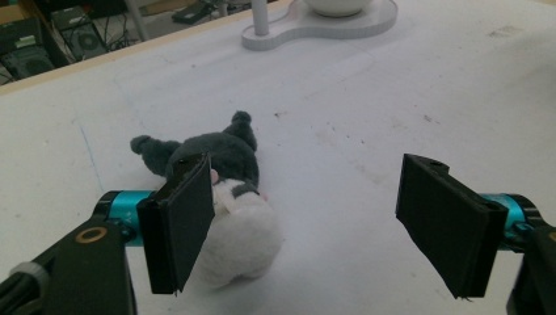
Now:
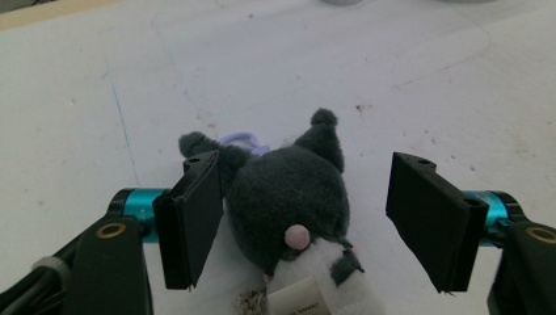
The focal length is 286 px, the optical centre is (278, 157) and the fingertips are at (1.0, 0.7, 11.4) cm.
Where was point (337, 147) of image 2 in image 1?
[250, 134]
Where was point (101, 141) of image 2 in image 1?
[71, 165]
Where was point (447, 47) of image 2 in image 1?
[343, 68]
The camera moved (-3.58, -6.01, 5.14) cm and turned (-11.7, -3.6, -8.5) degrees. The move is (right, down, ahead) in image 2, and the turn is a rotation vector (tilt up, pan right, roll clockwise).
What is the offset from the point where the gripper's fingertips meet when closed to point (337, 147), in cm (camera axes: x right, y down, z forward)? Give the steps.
Same point in image 1: (250, 134)
Lens distortion: small
Without the rotation = (250, 134) rotated by (11.7, 3.6, 8.5) degrees = (276, 71)
Disparity in y = 71 - 147 = -76 px
Pixels from centre = 71 - 157 = -86 px
Depth = (focal length * move down - pixels from centre * move ahead) / disparity = (286 * (-6.01) - (-86) * 5.14) / (-76) = (-1718.86 - (-442.04)) / (-76) = -1276.82 / (-76) = 16.8 cm
Right of the camera = (x - centre x) * depth / focal length = (337 - 278) * 16.8 / 286 = 3.5 cm
Down from the camera = (y - centre y) * depth / focal length = (147 - 157) * 16.8 / 286 = -0.6 cm
Offset = (right, down, depth) - fingertips = (3.5, -0.6, 16.8) - (1.0, 0.7, 11.4) = (2.5, -1.3, 5.4) cm
Is that point where the fingertips would close? no
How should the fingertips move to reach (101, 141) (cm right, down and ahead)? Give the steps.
Same point in image 1: (71, 165)
Lens distortion: small
Without the rotation = (71, 165) rotated by (11.7, 3.6, 8.5) degrees = (98, 78)
Disparity in y = 78 - 141 = -63 px
Pixels from centre = 78 - 157 = -79 px
Depth = (focal length * move down - pixels from centre * move ahead) / disparity = (286 * (-6.01) - (-79) * 5.14) / (-63) = (-1718.86 - (-406.06)) / (-63) = -1312.8 / (-63) = 20.8 cm
Right of the camera = (x - centre x) * depth / focal length = (101 - 278) * 20.8 / 286 = -12.9 cm
Down from the camera = (y - centre y) * depth / focal length = (141 - 157) * 20.8 / 286 = -1.2 cm
Offset = (right, down, depth) - fingertips = (-12.9, -1.2, 20.8) - (1.0, 0.7, 11.4) = (-13.9, -1.9, 9.4) cm
Is that point where the fingertips would close? no
